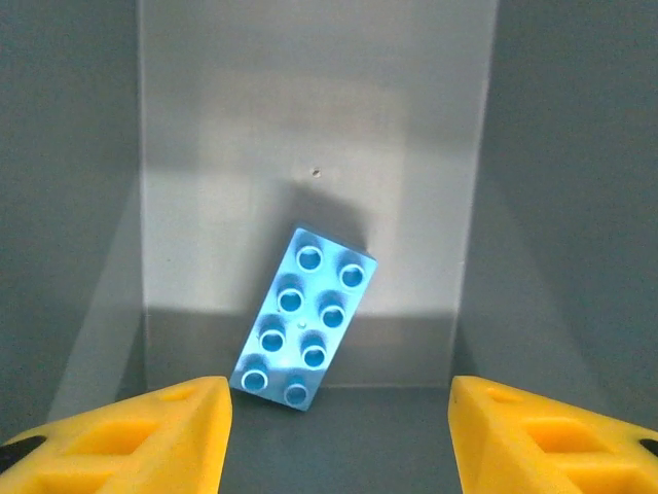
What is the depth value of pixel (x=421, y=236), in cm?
about 16.5 centimeters

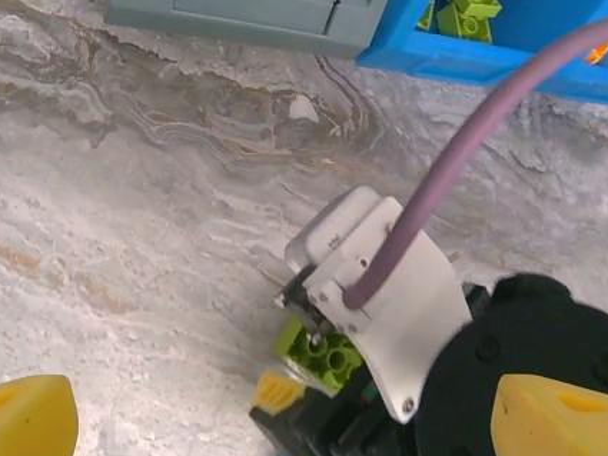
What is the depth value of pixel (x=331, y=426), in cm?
about 22.8 centimeters

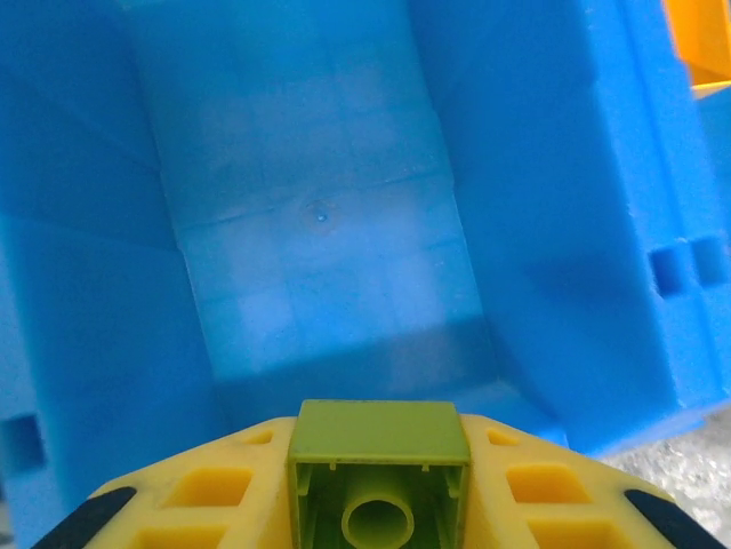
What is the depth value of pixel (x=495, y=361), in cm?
about 20.4 centimeters

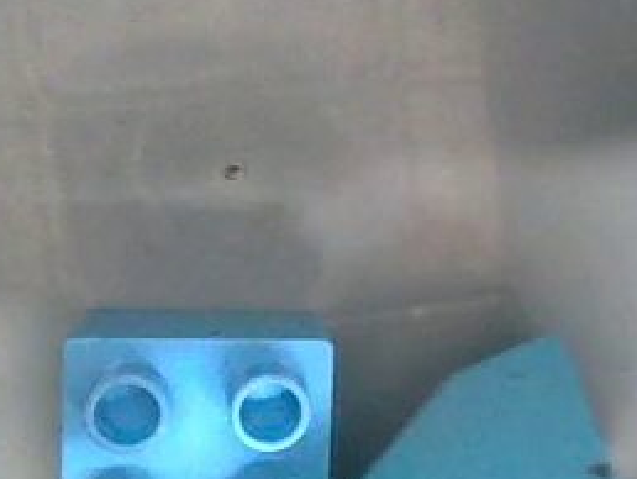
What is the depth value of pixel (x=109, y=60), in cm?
about 13.2 centimeters

